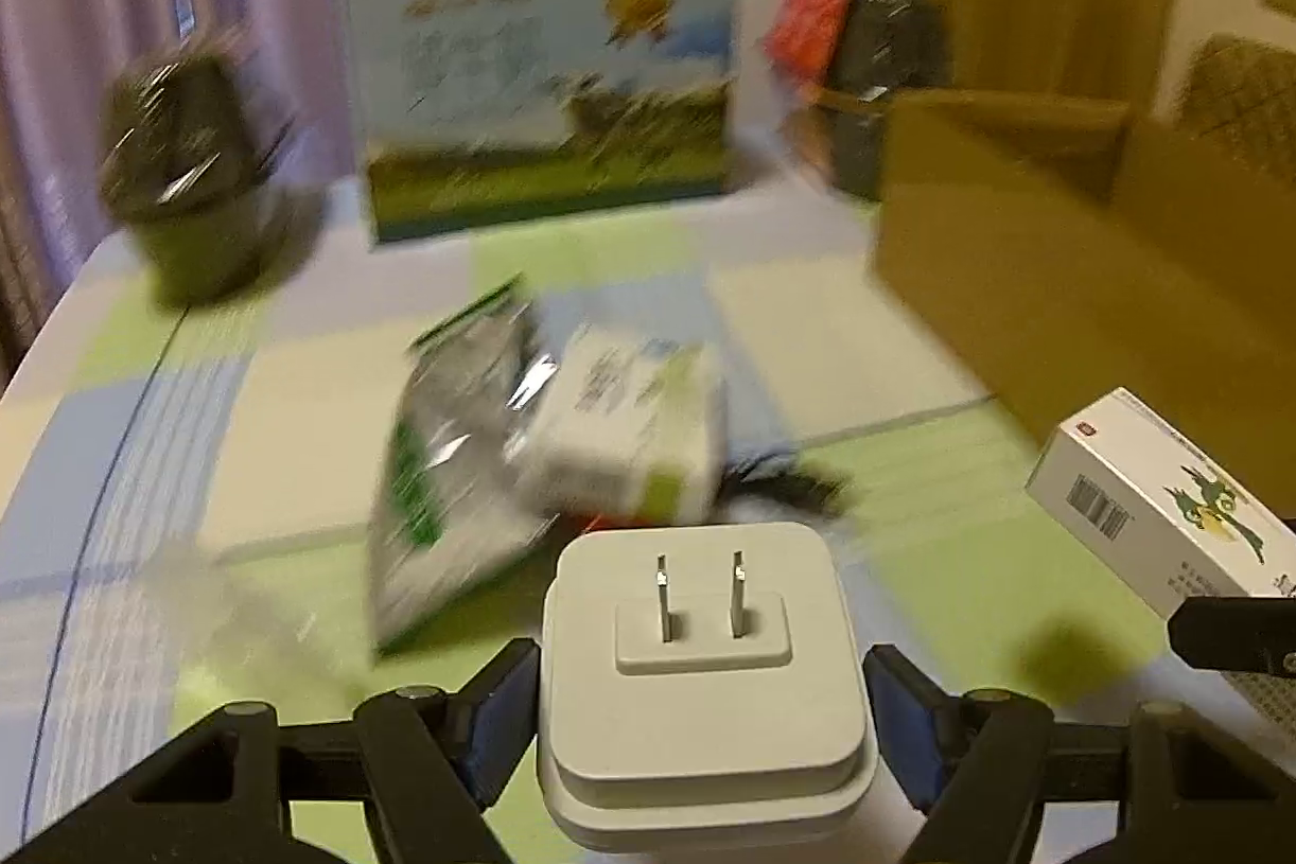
The true width of the white plug adapter near 706,703 is 0.054 meters.
From where the picture was taken, the white carton near 1119,478 is about 0.184 meters away.
